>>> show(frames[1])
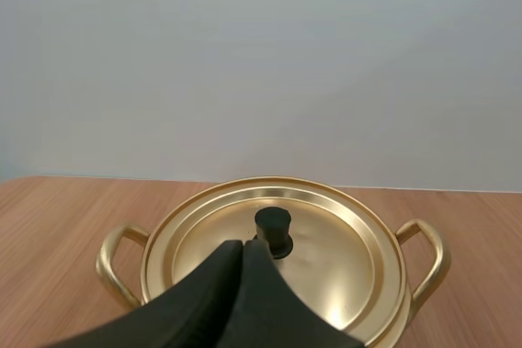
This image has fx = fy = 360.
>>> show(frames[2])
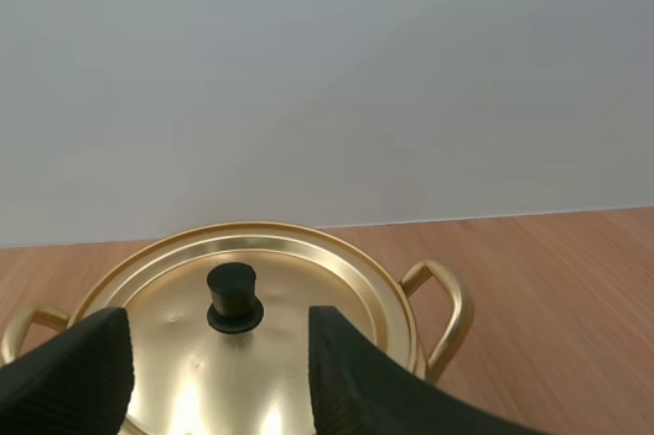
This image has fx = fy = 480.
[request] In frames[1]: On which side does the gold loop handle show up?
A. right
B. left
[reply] B
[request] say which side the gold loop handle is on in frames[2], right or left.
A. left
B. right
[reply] B
